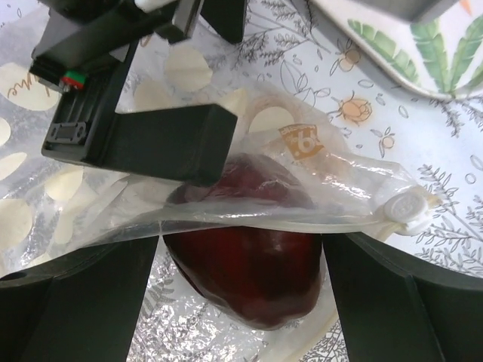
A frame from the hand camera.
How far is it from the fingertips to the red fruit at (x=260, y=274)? It's 0.032 meters.
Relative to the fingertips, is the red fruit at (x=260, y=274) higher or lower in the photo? In the photo, the red fruit at (x=260, y=274) appears lower than the fingertips.
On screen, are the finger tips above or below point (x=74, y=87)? In the image, the finger tips are below point (x=74, y=87).
